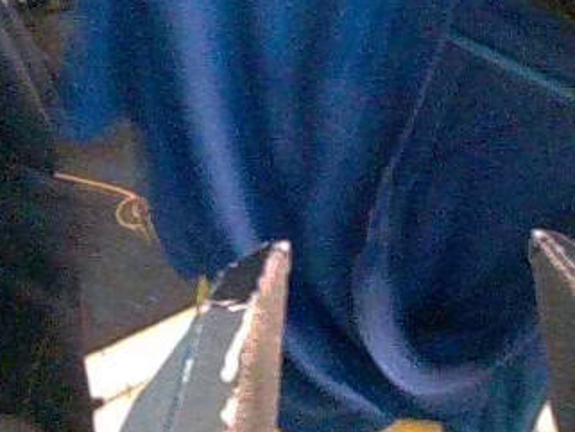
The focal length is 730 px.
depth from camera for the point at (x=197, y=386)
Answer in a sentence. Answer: Measured from the camera, the point at (x=197, y=386) is 3.1 inches away.
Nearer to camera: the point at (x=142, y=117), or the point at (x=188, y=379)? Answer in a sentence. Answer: Of the two, the point at (x=142, y=117) and the point at (x=188, y=379), the one nearest the camera is the point at (x=188, y=379).
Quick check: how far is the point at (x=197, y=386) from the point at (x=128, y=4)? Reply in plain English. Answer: Straight-line distance, the point at (x=197, y=386) to the point at (x=128, y=4): 17.1 inches.
